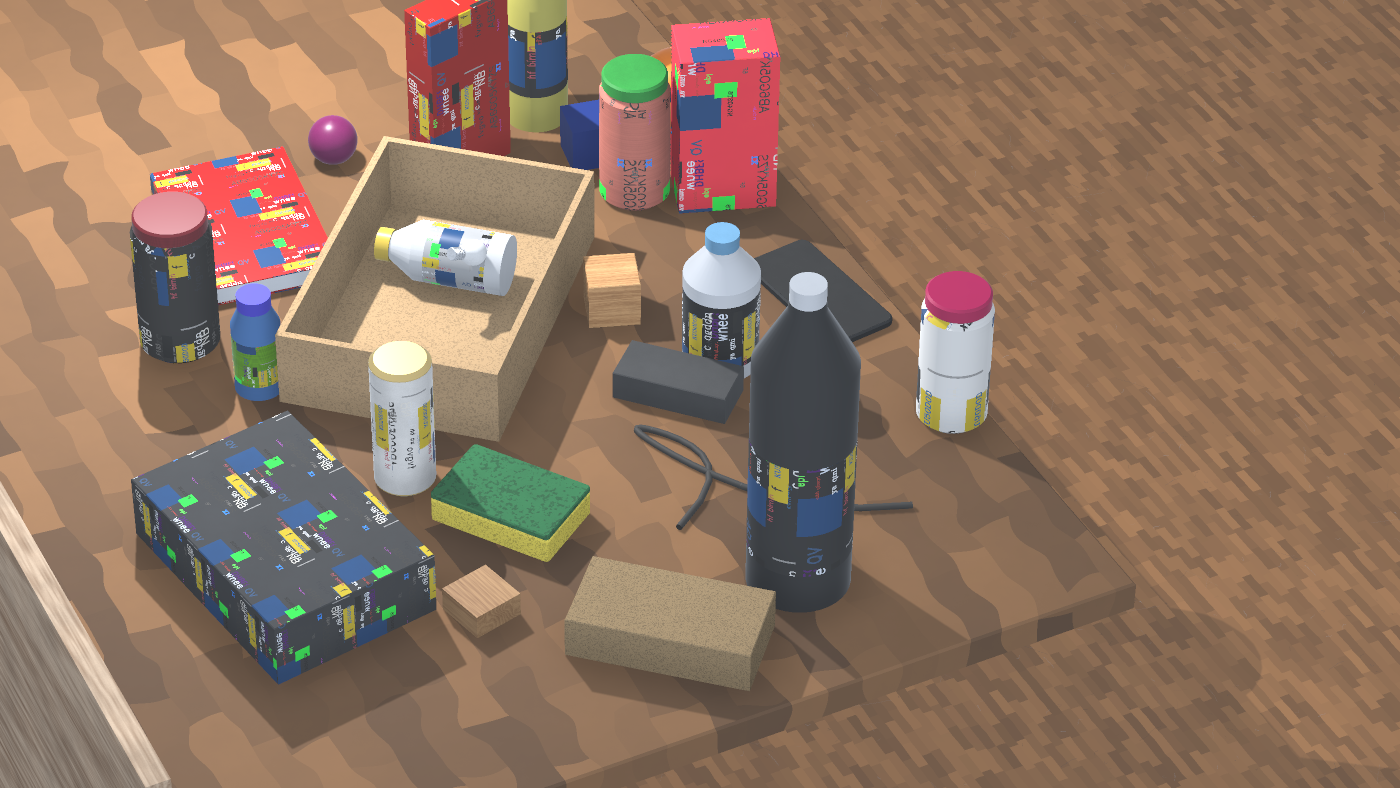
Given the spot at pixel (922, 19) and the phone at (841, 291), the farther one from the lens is the spot at pixel (922, 19).
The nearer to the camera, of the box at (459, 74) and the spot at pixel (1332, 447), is the box at (459, 74).
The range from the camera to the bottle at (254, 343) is 3.61 m.
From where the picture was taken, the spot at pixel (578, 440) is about 3.61 m away.
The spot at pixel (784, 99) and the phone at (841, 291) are 1.42 m apart.
